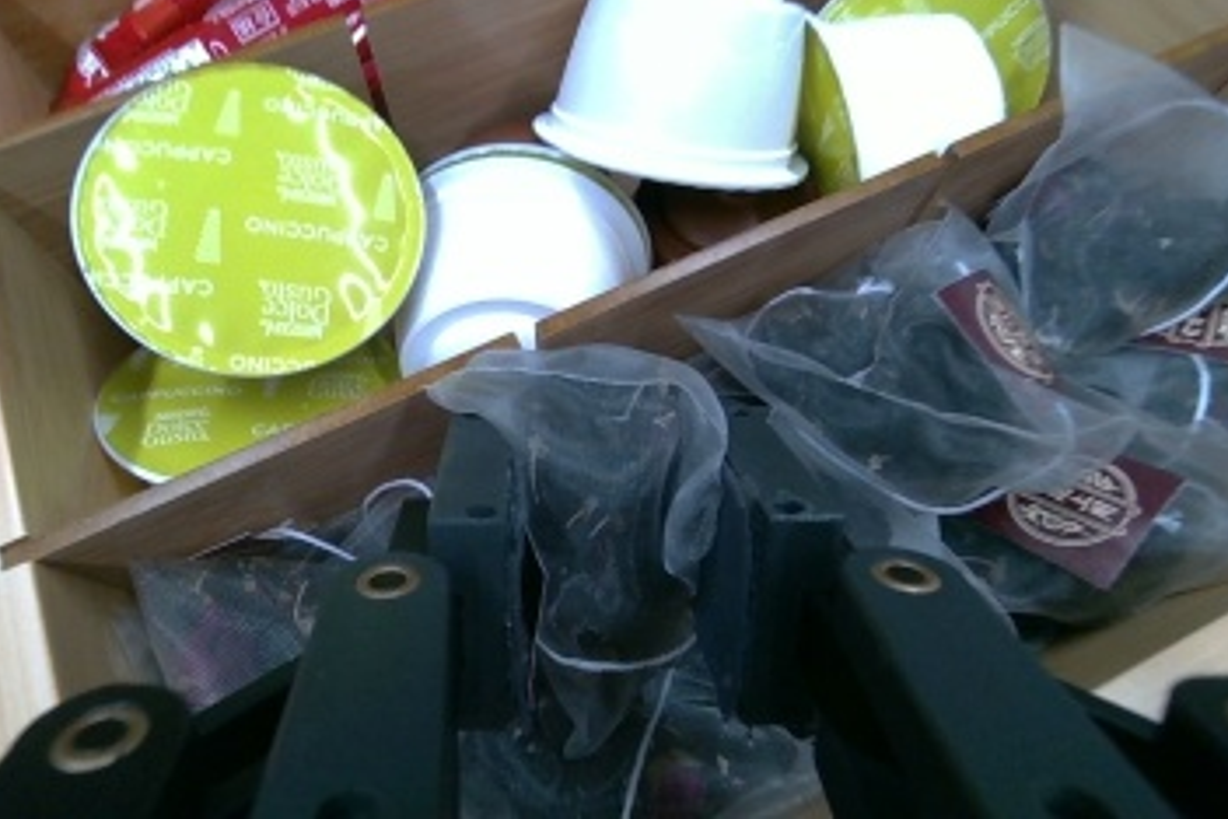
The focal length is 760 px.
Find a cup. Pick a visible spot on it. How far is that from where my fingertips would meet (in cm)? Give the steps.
Where the fingertips would meet: at (594, 443), depth: about 11.2 cm
Cup: at (673, 110), depth: about 12.7 cm
Ahead = object depth - fingertip depth = 12.7 - 11.2 = 1.5 cm
Right of the fingertips: about 1.4 cm
Down from the fingertips: about -5.5 cm
Straight-line distance = sqrt(ahead^2 + right^2 + down^2) = sqrt(1.5^2 + 1.4^2 + (-5.5)^2) = 5.9 cm
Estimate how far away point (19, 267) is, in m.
0.123
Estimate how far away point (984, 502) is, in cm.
10.4
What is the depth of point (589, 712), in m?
0.079
